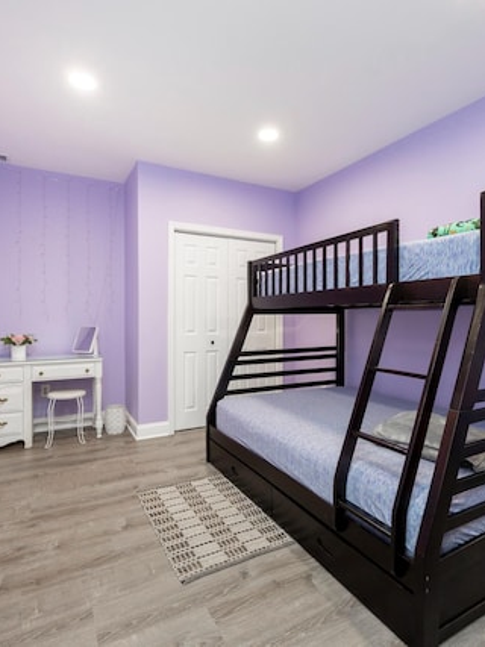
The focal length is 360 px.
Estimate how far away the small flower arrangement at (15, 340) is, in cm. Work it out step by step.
Edges: (0, 339), (36, 340)
Physical size ≈ 33.3 cm
Size in the image = √((36 − 0)² + (340 − 339)²) = 36 px
Distance from the camera = focal length × physical size / size in the image = 360 × 33.3 / 36 = 333.0 cm
